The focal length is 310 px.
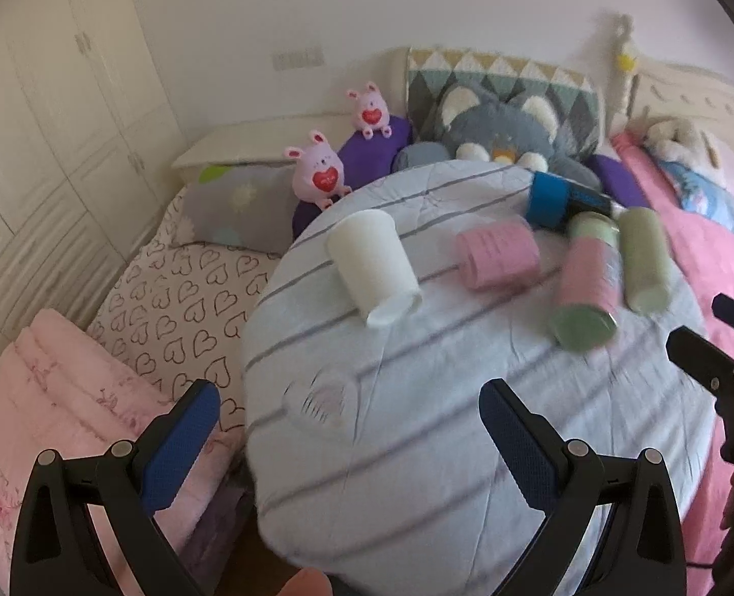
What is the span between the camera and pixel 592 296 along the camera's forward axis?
0.20 metres

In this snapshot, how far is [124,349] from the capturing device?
812mm

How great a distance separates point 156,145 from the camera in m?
1.35

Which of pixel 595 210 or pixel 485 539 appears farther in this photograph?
pixel 595 210

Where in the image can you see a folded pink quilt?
(50, 415)

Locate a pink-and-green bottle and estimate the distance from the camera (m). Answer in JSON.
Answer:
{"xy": [588, 293], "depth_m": 0.208}

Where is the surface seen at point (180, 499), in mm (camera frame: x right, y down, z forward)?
(-324, 365, 399)

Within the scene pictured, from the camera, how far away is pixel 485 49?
0.80m

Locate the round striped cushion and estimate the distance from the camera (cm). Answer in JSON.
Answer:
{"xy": [405, 389], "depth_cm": 24.1}

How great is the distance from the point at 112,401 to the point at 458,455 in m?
0.70

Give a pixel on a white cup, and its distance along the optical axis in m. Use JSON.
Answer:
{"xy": [372, 268], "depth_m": 0.254}

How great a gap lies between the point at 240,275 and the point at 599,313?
37.12 inches

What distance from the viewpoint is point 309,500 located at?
0.19 m

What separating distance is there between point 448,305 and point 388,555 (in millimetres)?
218

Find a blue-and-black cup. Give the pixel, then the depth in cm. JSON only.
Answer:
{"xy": [566, 201], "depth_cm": 29.1}

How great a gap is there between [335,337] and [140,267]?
1190mm

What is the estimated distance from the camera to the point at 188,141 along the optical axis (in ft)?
5.06

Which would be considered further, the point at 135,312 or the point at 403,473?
the point at 135,312

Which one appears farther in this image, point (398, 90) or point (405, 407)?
point (398, 90)

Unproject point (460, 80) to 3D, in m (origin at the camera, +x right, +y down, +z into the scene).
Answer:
(0.307, -0.679, 0.780)

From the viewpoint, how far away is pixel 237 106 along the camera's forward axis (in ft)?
4.25

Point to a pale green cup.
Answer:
(645,260)

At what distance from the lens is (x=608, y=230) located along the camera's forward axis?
0.24 metres
